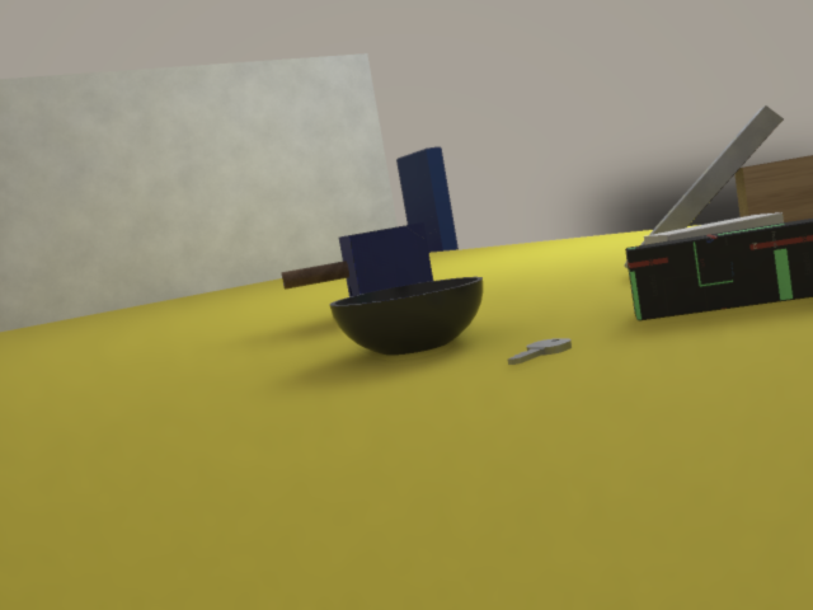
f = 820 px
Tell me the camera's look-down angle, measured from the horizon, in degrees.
5
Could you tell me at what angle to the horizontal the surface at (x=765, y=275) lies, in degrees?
90
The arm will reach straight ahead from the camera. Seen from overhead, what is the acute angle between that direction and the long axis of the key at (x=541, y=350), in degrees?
46
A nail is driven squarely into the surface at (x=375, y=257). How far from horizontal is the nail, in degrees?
0
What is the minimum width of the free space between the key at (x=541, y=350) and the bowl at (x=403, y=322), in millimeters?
55
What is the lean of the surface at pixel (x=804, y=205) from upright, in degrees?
0
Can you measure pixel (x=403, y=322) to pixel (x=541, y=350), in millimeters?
83
